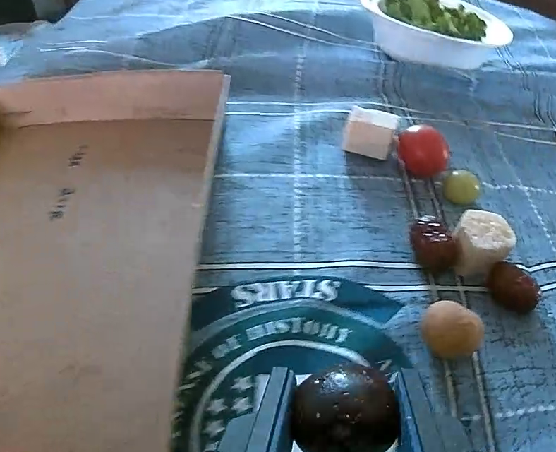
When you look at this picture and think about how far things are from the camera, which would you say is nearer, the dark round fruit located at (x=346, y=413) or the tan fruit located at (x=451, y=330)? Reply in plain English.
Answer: Looks like the dark round fruit.
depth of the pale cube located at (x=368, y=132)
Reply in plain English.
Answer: 25.9 cm or so.
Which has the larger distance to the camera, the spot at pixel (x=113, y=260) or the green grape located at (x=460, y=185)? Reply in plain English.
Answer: That would be the green grape located at (x=460, y=185).
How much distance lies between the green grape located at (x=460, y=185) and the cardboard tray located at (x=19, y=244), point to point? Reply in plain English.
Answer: ~25.7 cm
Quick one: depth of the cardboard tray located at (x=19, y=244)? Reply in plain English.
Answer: That's 21.5 cm.
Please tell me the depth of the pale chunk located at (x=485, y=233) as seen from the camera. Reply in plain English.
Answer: 19.9 cm or so.
